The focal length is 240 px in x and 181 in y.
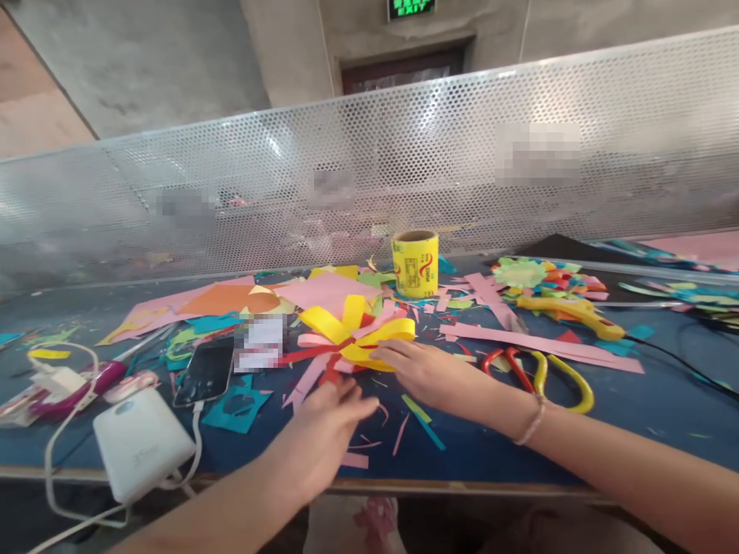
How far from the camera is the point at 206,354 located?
1.272 ft

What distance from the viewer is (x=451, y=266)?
0.655 meters

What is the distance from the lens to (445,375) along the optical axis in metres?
0.240

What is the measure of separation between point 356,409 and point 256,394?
18.4 cm

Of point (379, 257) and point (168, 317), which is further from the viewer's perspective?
point (379, 257)

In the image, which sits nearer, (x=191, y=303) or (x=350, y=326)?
(x=350, y=326)

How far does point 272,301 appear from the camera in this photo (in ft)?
1.800

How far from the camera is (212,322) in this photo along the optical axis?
0.487 meters

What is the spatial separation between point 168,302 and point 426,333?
2.226 ft

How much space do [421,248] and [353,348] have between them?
257mm

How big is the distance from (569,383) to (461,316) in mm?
175

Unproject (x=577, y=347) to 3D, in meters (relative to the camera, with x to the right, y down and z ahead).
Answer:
(0.281, 0.129, 0.371)

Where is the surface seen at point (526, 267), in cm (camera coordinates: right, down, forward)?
(31.3, -2.6, 53.5)

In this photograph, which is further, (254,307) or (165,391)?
(254,307)

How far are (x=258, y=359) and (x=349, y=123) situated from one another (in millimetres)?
3190

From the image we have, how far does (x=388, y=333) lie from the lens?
351mm

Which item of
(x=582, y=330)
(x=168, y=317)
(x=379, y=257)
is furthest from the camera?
(x=379, y=257)

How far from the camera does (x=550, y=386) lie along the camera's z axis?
12.67 inches

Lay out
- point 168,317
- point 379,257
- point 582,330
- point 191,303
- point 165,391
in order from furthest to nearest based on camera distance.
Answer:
point 379,257
point 191,303
point 168,317
point 582,330
point 165,391

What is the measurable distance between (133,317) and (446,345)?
73.5 centimetres

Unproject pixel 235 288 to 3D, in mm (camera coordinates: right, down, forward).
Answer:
(-381, 42, 641)

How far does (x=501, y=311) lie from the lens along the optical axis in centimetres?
46.6

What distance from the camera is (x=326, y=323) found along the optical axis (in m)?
0.392
